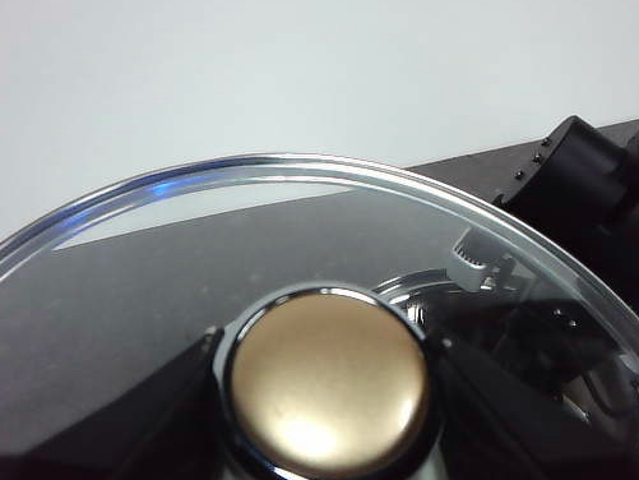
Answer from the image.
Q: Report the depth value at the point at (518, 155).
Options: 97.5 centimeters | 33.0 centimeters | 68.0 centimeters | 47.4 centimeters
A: 97.5 centimeters
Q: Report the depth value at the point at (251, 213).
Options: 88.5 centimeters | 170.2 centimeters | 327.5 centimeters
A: 88.5 centimeters
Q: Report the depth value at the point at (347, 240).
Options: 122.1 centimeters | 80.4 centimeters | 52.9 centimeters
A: 80.4 centimeters
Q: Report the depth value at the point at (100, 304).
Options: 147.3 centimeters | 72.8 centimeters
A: 72.8 centimeters
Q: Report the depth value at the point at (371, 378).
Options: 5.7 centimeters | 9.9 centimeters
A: 9.9 centimeters
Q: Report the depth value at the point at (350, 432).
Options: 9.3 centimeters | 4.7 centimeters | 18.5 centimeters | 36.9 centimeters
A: 9.3 centimeters
